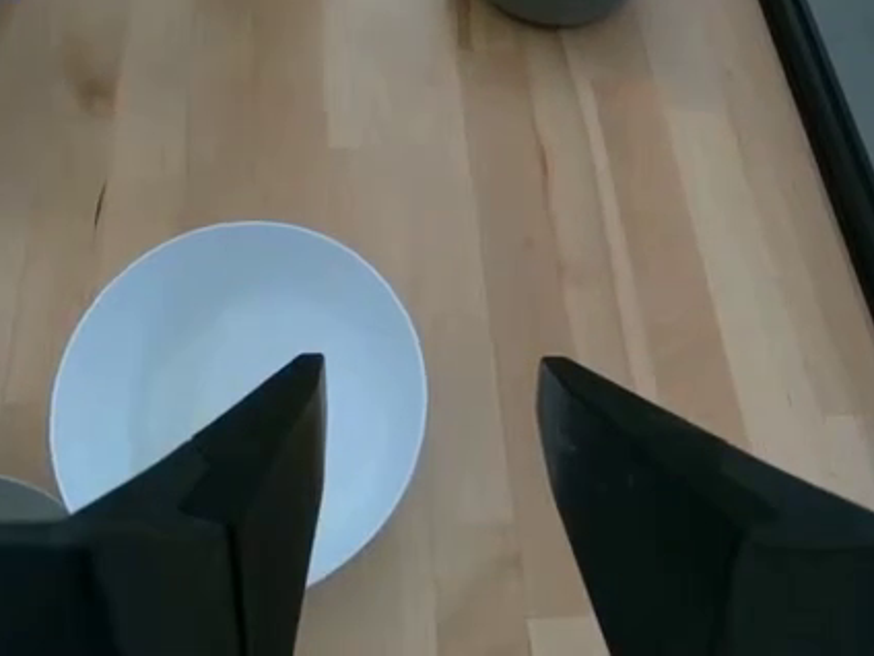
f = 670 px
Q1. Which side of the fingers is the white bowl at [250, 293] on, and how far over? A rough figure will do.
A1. 7 centimetres to the left

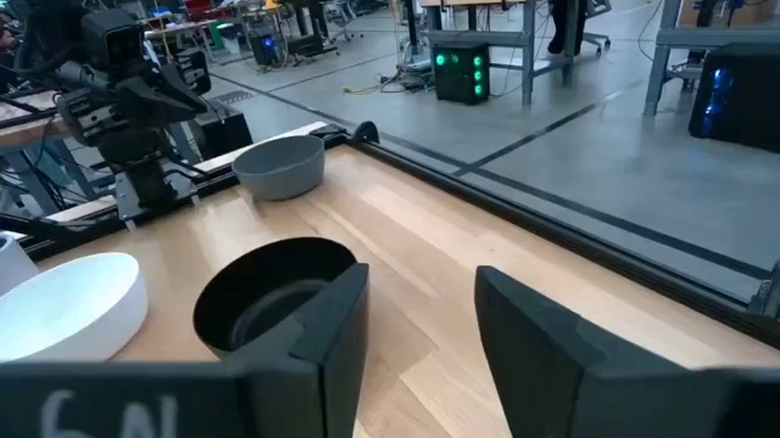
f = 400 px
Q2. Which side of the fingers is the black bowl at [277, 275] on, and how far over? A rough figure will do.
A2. 14 centimetres to the left

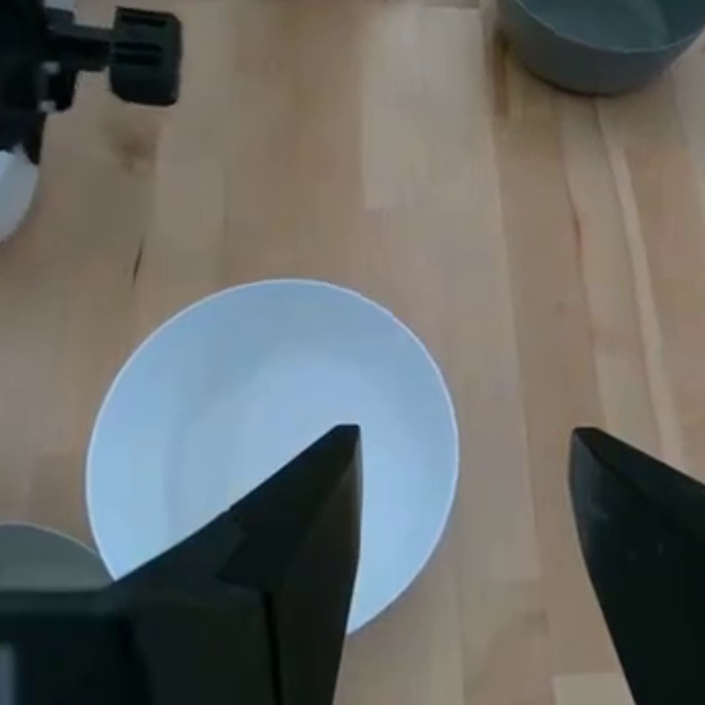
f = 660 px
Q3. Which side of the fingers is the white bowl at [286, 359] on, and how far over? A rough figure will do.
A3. 7 centimetres to the left

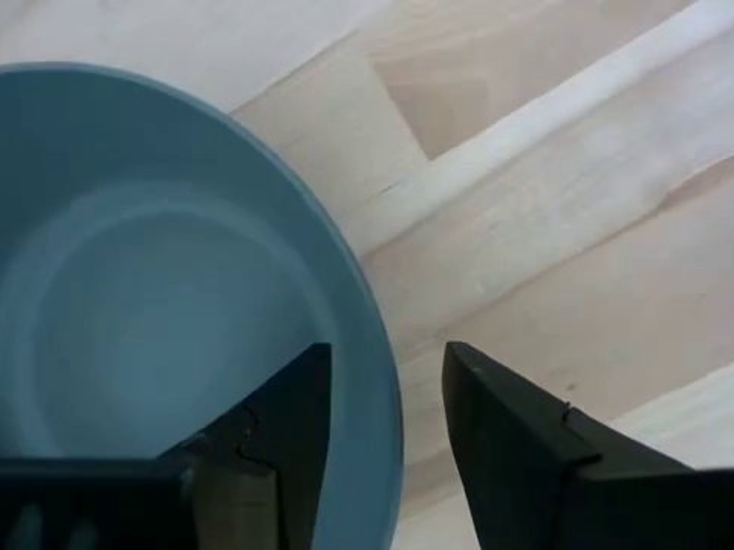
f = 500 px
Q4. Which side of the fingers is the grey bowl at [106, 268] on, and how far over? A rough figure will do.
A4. 9 centimetres to the left

